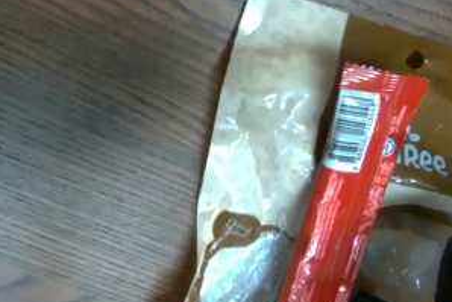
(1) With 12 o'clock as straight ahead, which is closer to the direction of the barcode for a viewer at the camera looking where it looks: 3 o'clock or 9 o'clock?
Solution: 3 o'clock.
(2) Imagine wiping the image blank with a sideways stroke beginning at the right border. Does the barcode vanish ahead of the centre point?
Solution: Yes.
